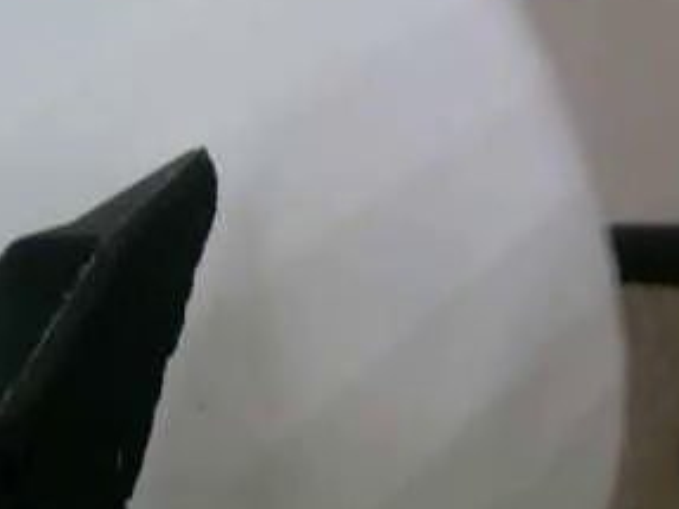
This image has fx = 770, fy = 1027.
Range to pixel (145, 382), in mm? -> 106 mm
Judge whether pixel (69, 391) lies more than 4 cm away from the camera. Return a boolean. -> true
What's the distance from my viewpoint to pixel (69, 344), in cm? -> 8.8 cm
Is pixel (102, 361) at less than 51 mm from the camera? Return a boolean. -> false
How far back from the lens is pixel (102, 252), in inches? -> 3.9 in
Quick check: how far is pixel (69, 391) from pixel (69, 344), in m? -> 0.004 m
